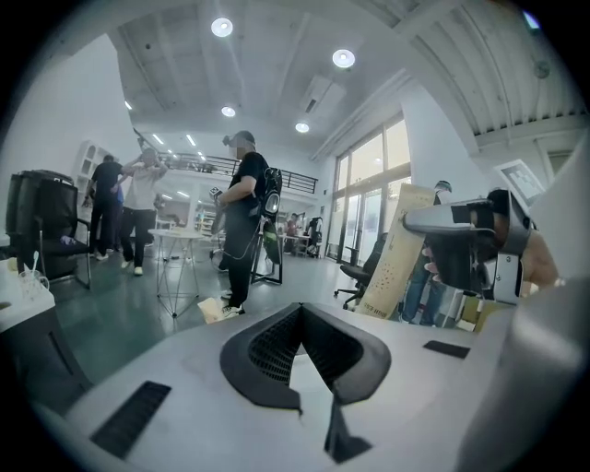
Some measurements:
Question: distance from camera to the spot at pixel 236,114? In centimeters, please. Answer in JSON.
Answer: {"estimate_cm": 433.1}

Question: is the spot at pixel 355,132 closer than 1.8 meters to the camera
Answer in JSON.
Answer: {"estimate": false}

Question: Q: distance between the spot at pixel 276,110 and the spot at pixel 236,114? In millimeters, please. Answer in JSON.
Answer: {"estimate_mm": 1717}

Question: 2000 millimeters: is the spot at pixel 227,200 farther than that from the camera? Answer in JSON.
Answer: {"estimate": false}

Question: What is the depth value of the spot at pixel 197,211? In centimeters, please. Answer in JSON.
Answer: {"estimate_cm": 479.8}

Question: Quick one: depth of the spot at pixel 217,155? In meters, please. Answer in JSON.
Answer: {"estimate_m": 5.211}

